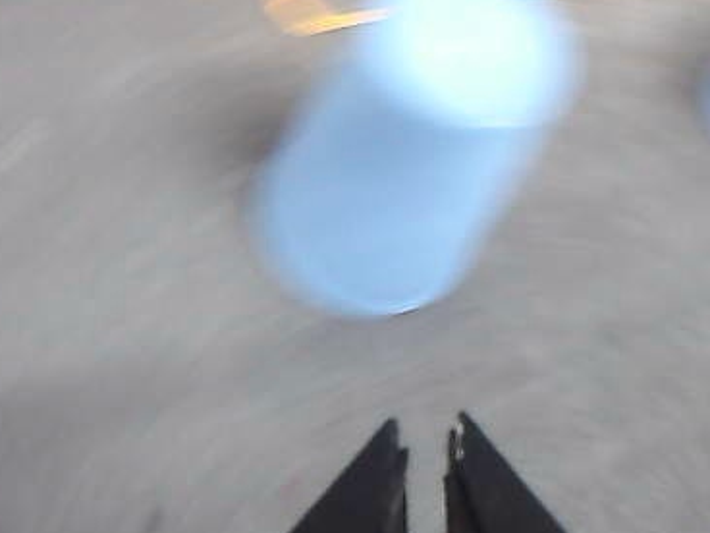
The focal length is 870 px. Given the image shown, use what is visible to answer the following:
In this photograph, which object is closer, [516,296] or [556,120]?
[516,296]

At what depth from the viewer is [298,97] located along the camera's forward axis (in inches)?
14.14

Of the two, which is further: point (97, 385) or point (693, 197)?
point (693, 197)

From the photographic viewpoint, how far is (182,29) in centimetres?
36.0

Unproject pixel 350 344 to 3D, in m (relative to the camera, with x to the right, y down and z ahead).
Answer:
(-0.002, 0.028, 0.320)

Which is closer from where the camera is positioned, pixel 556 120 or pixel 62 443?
pixel 62 443

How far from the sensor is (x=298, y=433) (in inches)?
11.90

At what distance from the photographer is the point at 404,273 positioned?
12.16 inches

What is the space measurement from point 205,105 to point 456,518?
10.62 inches

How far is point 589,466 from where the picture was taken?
0.321 meters

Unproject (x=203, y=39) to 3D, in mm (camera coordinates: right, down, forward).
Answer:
(-61, -92, 360)

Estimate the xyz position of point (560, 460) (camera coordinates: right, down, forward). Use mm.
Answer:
(75, 71, 319)

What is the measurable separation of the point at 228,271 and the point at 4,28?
127 mm

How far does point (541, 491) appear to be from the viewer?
12.31 inches

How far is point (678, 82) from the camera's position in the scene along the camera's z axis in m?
0.416

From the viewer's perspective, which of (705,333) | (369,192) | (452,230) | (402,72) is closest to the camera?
(402,72)

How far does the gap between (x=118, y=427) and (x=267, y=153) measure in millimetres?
118

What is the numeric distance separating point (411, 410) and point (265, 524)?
6.4cm

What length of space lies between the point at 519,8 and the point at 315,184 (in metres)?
0.087

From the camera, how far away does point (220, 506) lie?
28.7 cm

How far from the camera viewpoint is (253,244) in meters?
0.328

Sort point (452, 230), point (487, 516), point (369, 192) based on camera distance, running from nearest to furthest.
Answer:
point (487, 516)
point (369, 192)
point (452, 230)

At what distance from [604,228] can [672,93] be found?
0.303ft
